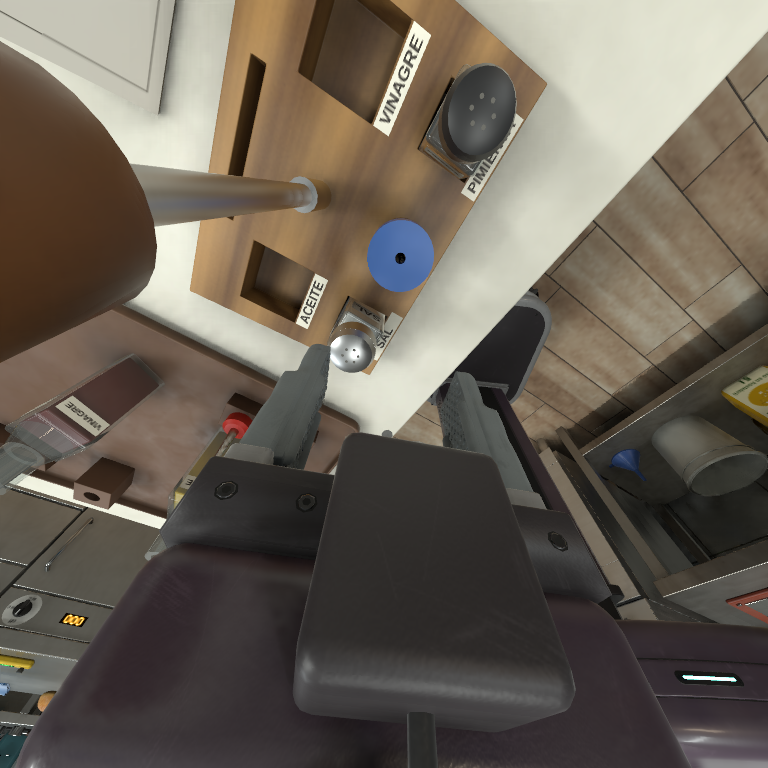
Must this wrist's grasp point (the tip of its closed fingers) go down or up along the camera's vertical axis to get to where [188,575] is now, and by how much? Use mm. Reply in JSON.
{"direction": "down", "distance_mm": 35}

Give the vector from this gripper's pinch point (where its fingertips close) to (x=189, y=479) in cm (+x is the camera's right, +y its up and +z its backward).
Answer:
(-19.0, -9.4, -11.7)

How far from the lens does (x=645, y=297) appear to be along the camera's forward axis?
110.2 cm

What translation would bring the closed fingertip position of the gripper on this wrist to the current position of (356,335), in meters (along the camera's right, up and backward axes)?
(-0.020, 0.028, -0.021)

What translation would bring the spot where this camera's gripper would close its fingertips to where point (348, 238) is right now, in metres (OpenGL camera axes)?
(-0.027, 0.097, -0.037)

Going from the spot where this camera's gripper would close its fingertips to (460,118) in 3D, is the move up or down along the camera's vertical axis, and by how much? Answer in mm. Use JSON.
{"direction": "up", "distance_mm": 110}

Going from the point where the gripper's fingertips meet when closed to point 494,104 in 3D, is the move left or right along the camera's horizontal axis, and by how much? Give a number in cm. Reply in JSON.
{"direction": "right", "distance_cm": 4.3}

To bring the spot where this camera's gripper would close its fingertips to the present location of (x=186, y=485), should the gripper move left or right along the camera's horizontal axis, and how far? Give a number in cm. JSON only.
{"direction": "left", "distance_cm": 18.9}

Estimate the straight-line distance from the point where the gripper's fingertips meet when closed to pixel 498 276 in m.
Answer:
0.151

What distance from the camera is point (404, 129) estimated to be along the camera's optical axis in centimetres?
16.4

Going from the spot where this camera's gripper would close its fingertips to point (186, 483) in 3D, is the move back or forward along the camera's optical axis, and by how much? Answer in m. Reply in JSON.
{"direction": "forward", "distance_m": 0.113}

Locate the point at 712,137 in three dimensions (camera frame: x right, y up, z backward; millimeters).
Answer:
(968, 726, -843)

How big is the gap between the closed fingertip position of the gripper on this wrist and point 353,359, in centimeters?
3.9

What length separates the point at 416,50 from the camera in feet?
0.481

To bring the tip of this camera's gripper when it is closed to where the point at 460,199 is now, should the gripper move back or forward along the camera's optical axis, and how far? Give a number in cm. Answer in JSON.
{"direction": "forward", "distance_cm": 2.3}

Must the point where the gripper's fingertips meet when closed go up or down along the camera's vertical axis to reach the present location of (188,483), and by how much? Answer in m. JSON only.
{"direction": "down", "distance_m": 0.097}

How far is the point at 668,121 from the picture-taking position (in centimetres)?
18.4
